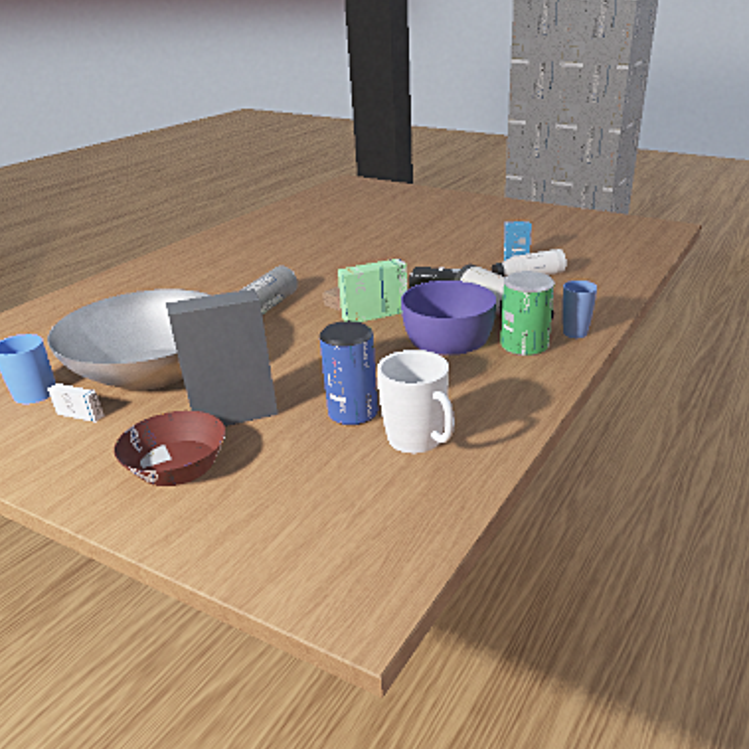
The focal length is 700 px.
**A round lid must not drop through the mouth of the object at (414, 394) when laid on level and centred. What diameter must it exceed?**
76 millimeters

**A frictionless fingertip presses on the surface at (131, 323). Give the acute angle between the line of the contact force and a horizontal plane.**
41 degrees

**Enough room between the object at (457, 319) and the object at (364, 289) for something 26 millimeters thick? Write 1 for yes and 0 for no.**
1

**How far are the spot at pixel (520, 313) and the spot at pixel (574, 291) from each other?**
140 millimeters

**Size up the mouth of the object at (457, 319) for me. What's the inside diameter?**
143 millimeters

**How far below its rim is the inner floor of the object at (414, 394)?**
93 millimeters

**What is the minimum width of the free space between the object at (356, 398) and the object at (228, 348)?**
67 millimeters

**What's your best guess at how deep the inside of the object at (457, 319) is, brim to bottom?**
62 millimeters

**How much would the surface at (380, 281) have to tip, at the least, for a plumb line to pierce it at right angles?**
90 degrees

